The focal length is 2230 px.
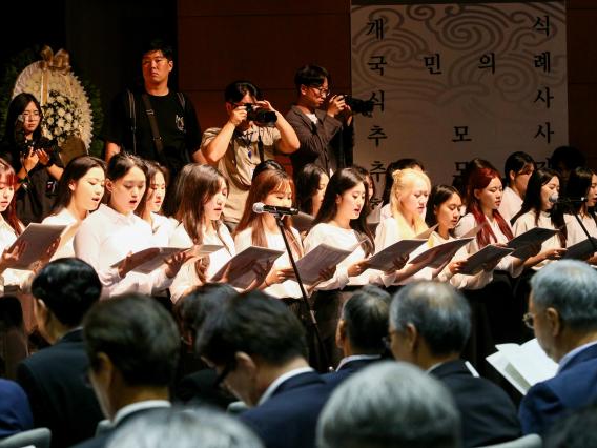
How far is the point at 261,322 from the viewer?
498 cm

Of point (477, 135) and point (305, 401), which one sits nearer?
point (305, 401)

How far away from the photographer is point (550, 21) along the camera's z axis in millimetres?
17492

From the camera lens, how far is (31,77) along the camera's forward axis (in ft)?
48.7

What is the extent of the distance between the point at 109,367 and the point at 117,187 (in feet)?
19.0

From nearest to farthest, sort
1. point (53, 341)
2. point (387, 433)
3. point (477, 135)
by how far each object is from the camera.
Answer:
1. point (387, 433)
2. point (53, 341)
3. point (477, 135)

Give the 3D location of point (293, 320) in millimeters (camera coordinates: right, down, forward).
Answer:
(-11, 220, 5099)

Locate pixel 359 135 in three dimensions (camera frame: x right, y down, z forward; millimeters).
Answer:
(475, -686, 17213)

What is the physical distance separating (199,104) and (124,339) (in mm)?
12653

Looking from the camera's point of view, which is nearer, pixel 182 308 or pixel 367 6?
pixel 182 308

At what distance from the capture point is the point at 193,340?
6998 millimetres

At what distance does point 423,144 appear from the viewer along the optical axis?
56.8 ft

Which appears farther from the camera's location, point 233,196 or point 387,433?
point 233,196

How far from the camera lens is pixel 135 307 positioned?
4.57 m

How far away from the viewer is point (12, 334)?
9.96 meters

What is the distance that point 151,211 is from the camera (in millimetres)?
11122

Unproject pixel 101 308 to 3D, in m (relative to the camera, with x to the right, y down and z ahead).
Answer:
(-0.41, 0.17, 4.59)

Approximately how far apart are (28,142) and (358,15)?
585 cm

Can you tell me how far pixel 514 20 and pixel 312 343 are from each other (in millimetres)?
6917

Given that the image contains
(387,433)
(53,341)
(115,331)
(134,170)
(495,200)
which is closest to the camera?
(387,433)

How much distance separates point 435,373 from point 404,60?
1190cm

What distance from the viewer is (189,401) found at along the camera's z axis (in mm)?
6205

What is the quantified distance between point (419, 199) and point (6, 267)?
3142 millimetres
